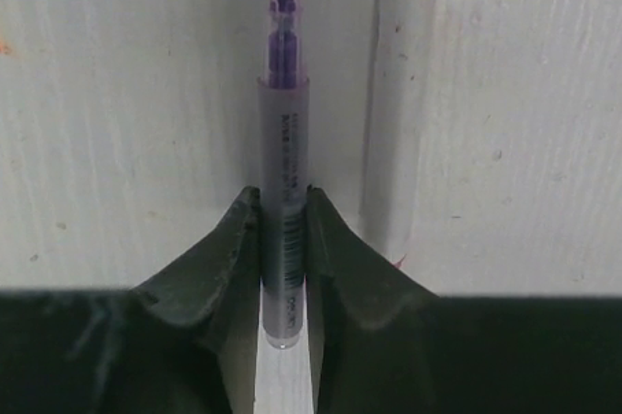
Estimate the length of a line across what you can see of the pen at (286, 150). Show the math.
Real size ≈ 1.0 cm
Edge pixels: (262, 150), (306, 150)
Size in pixels = 306 - 262 = 44 px
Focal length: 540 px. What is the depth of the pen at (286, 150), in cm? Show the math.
Distance from the camera = focal length · real size / size in pixels = 540 · 1.0 / 44 = 12.3 cm
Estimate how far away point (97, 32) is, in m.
0.134
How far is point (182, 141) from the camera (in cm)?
14.6
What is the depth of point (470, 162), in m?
0.144
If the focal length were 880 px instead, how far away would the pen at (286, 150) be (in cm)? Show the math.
Distance from the camera = focal length · real size / size in pixels = 880 · 1.0 / 44 = 20.0 cm
